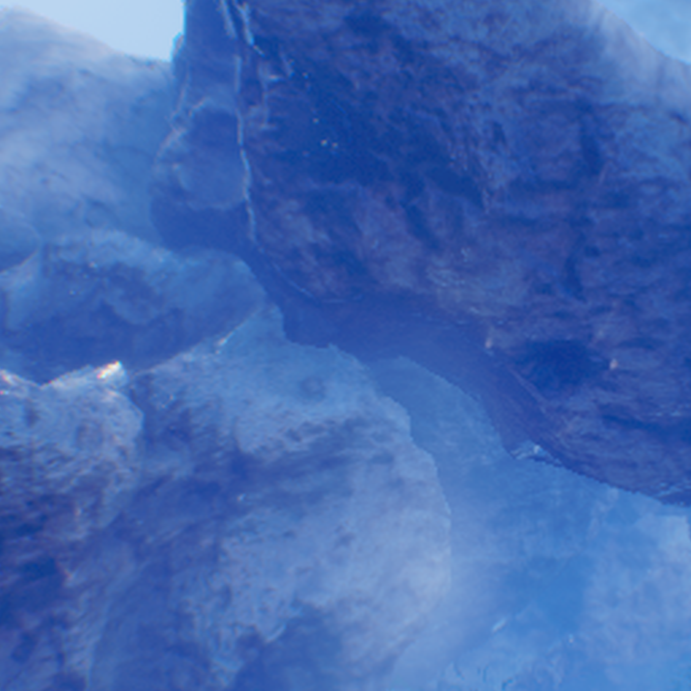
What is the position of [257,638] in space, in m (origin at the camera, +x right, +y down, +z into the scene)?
(-0.75, 2.75, 8.20)

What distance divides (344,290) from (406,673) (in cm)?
678

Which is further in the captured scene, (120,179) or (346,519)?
(120,179)

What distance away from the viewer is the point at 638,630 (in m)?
14.3

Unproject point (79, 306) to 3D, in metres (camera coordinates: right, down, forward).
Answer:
(-2.43, -0.34, 8.93)

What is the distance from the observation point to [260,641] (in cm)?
819

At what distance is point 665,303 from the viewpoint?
7.28m

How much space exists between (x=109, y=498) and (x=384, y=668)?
13.3 ft

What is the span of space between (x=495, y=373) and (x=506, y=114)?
262cm

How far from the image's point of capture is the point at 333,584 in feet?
28.0

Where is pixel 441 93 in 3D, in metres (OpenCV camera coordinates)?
(0.80, -1.94, 6.79)

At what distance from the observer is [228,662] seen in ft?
26.6

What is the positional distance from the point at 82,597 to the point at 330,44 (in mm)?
4910

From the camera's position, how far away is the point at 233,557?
838 cm

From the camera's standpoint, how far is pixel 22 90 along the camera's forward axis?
34.0ft

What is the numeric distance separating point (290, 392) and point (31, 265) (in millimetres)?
2591

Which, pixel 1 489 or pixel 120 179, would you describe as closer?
pixel 1 489

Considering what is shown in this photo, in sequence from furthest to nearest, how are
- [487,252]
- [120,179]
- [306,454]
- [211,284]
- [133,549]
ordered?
1. [120,179]
2. [211,284]
3. [306,454]
4. [133,549]
5. [487,252]

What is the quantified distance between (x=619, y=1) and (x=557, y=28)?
13.7 m

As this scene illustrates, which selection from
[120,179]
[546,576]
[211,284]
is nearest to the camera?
[211,284]

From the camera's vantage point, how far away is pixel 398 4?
6.72 m

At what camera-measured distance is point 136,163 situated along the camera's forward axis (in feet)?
34.0

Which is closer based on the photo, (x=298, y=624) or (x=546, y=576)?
(x=298, y=624)
